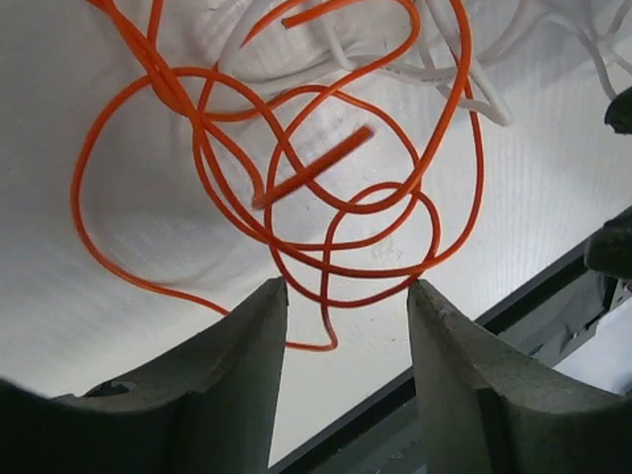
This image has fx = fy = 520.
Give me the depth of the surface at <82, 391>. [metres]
I'd estimate 0.171 m.

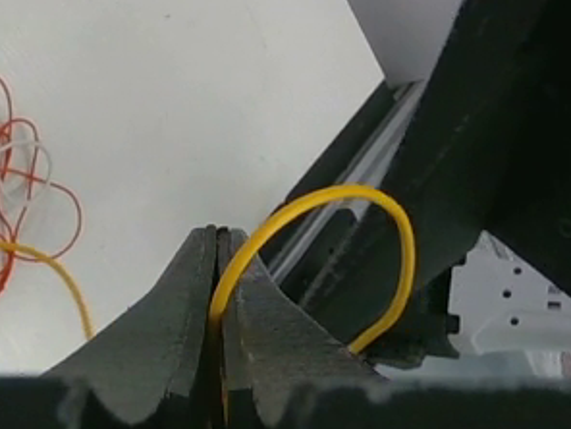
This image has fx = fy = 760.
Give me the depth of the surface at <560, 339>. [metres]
I'd estimate 0.497 m.

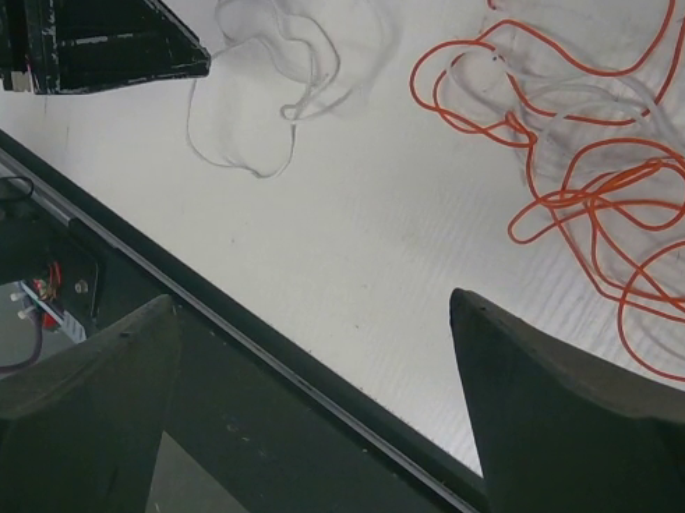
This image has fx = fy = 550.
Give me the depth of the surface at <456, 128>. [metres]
I'd estimate 0.283 m.

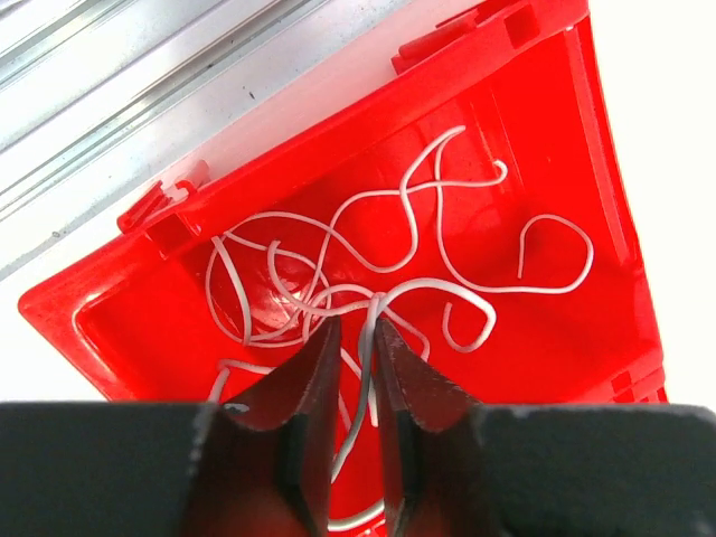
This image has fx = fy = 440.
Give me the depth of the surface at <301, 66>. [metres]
I'd estimate 0.165 m.

